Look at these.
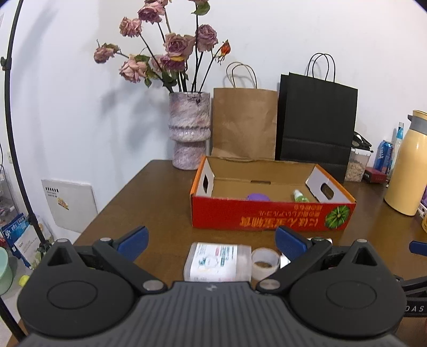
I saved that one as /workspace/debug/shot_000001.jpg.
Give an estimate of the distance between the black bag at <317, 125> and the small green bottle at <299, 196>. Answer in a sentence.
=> The distance separating the black bag at <317, 125> and the small green bottle at <299, 196> is roughly 0.25 metres.
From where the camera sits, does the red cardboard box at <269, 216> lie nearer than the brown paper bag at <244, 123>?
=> Yes
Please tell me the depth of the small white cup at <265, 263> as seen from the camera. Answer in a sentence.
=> The estimated depth of the small white cup at <265, 263> from the camera is 0.27 metres.
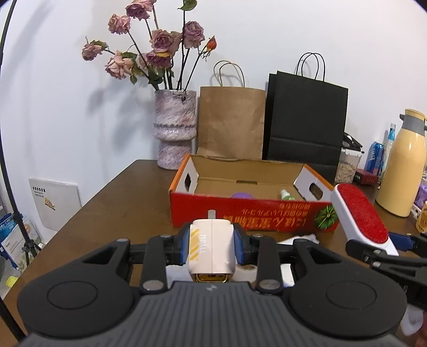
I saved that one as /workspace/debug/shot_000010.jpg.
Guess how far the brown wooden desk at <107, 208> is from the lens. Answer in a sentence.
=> The brown wooden desk at <107, 208> lies at roughly 0.37 metres from the camera.
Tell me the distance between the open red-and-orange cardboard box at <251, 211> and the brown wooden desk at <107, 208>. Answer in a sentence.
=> As the crow flies, the open red-and-orange cardboard box at <251, 211> to the brown wooden desk at <107, 208> is 0.29 metres.
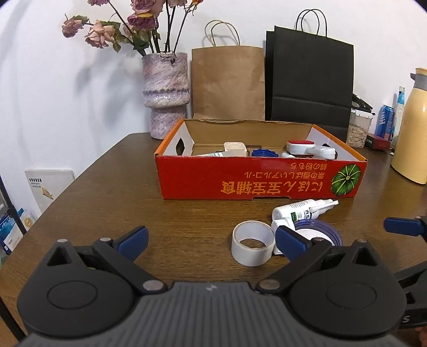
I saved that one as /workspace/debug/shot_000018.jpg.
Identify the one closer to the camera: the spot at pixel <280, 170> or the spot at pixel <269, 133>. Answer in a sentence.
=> In the comparison between the spot at pixel <280, 170> and the spot at pixel <269, 133>, the closer to the camera is the spot at pixel <280, 170>.
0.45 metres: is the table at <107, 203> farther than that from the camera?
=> No
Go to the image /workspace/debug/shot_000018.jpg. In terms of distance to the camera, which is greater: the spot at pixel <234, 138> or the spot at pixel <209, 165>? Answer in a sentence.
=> Between the spot at pixel <234, 138> and the spot at pixel <209, 165>, the more distant from the lens is the spot at pixel <234, 138>.
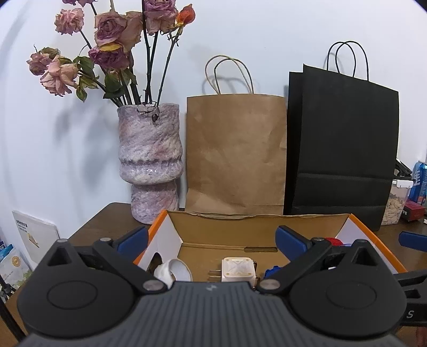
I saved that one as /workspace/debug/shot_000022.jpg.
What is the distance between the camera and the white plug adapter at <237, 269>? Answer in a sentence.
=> The white plug adapter at <237, 269> is at a depth of 0.23 metres.
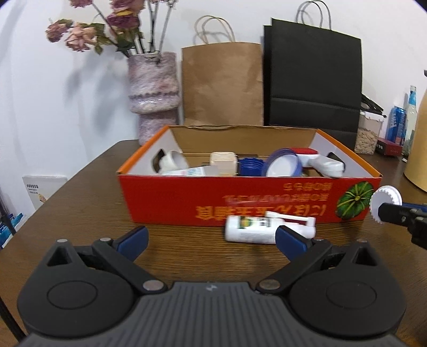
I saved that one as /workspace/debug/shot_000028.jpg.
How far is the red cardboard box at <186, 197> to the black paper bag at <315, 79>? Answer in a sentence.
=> The real-world distance between the red cardboard box at <186, 197> and the black paper bag at <315, 79> is approximately 0.40 metres.
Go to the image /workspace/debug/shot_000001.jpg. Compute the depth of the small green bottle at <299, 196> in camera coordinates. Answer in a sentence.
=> The small green bottle at <299, 196> appears at a camera distance of 0.43 metres.
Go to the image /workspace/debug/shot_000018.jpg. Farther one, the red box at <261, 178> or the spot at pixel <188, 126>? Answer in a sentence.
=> Of the red box at <261, 178> and the spot at pixel <188, 126>, the one farther from the camera is the spot at pixel <188, 126>.
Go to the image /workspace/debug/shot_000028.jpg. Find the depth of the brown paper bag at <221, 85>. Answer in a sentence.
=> The camera is separated from the brown paper bag at <221, 85> by 0.45 metres.
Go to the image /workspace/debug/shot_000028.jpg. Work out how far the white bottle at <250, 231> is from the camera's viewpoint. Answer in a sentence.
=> The white bottle at <250, 231> has a depth from the camera of 0.19 metres.
